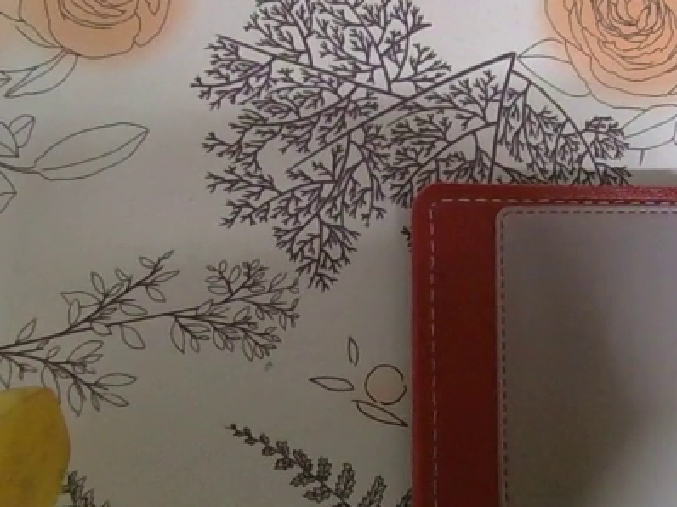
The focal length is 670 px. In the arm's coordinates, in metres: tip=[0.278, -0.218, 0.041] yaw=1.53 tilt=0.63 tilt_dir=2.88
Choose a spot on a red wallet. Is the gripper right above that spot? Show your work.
Red wallet: pixel (460, 344)
Where the gripper would land: (369, 384)
Offset right in the image ≈ 0.016 m
Offset up in the image ≈ 0.008 m
Image right, in the arm's axes = (cos(yaw), sin(yaw)) = (cos(1.53), sin(1.53)) = (0.041, 0.999)
Image up, in the arm's axes = (-sin(yaw), cos(yaw)) = (-0.999, 0.041)
Move = offset right * image right + offset up * image up = 0.016 * (0.041, 0.999) + 0.008 * (-0.999, 0.041) = (-0.007, 0.016) m
Target = tip + move = (0.278, -0.218) + (-0.007, 0.016) = (0.271, -0.202) m
Length of the move = sqrt((-0.007)^2 + 0.016^2) = 0.017 m
Lined up (within 0.02 m)? 0.017 < 0.02, so yes
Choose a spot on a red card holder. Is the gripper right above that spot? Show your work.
Red card holder: pixel (455, 216)
Where the gripper would land: (369, 384)
Offset right in the image ≈ 0.015 m
Offset up in the image ≈ 0.031 m
Image right, in the arm's axes = (cos(yaw), sin(yaw)) = (cos(1.53), sin(1.53)) = (0.041, 0.999)
Image up, in the arm's axes = (-sin(yaw), cos(yaw)) = (-0.999, 0.041)
Move = offset right * image right + offset up * image up = 0.015 * (0.041, 0.999) + 0.031 * (-0.999, 0.041) = (-0.030, 0.016) m
Target = tip + move = (0.278, -0.218) + (-0.030, 0.016) = (0.248, -0.202) m
Length of the move = sqrt((-0.030)^2 + 0.016^2) = 0.034 m
Lined up (within 0.02 m)? 0.034 >= 0.02, so no
